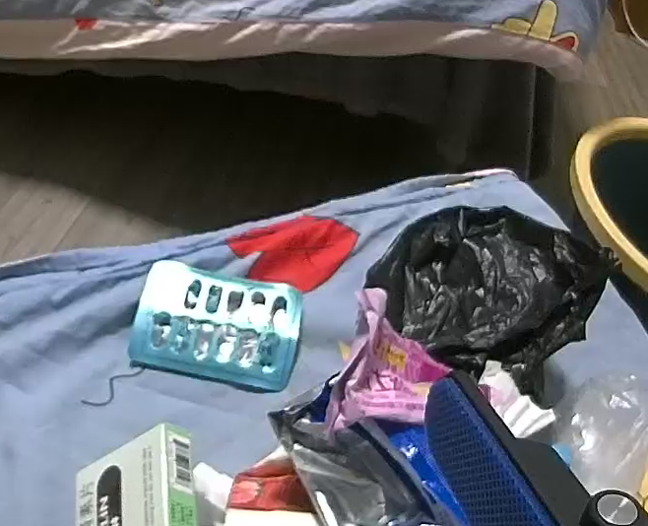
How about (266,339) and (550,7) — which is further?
(550,7)

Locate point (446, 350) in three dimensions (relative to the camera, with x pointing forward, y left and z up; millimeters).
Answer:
(326, -68, -47)

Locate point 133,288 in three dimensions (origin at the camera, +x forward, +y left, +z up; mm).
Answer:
(374, 121, -17)

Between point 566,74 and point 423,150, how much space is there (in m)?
0.428

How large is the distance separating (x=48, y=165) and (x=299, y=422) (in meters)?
0.725

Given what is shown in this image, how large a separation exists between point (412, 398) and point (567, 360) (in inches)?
7.04

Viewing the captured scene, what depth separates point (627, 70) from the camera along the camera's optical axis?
1.251 m

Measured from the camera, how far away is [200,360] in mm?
348

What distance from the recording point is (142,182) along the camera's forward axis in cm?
81.5

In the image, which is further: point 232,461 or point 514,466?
point 232,461

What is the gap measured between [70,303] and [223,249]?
0.107 metres

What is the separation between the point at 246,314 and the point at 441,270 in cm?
12.5

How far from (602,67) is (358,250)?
43.52 inches

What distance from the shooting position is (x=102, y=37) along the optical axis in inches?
26.17

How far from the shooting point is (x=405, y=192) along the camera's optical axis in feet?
1.552

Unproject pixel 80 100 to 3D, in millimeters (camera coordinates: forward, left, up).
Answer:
(935, 404, 273)

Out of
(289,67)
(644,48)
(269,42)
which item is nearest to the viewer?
(269,42)

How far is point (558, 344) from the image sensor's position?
314mm

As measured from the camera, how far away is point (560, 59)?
1.592 feet

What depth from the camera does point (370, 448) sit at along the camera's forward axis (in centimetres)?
24.8

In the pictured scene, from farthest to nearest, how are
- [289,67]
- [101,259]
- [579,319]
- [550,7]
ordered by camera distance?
1. [289,67]
2. [550,7]
3. [101,259]
4. [579,319]

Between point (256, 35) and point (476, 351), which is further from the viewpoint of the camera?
point (256, 35)

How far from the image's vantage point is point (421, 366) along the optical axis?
28.4 centimetres
